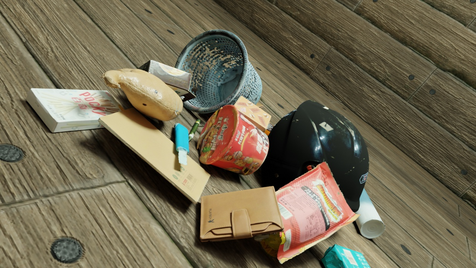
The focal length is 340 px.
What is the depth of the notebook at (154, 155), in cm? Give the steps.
Endpoints: (100, 117), (199, 200)
Actual size ≈ 23.4 cm
Size in pixels = √((199 − 100)² + (200 − 117)²) = 129 px
Depth = focal length × actual size ÷ size in pixels = 340 × 23.4 ÷ 129 = 61.7 cm
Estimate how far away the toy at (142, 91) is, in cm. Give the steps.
Endpoints: (111, 70), (173, 119)
Actual size ≈ 15.3 cm
Size in pixels = √((173 − 111)² + (119 − 70)²) = 79 px
Depth = focal length × actual size ÷ size in pixels = 340 × 15.3 ÷ 79 = 65.8 cm
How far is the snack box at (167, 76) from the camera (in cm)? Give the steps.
Endpoints: (147, 61), (195, 97)
Actual size ≈ 14.1 cm
Size in pixels = √((195 − 147)² + (97 − 61)²) = 60 px
Depth = focal length × actual size ÷ size in pixels = 340 × 14.1 ÷ 60 = 79.9 cm
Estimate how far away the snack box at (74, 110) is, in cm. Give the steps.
Endpoints: (30, 105), (122, 108)
Actual size ≈ 16.3 cm
Size in pixels = √((122 − 30)² + (108 − 105)²) = 92 px
Depth = focal length × actual size ÷ size in pixels = 340 × 16.3 ÷ 92 = 60.2 cm
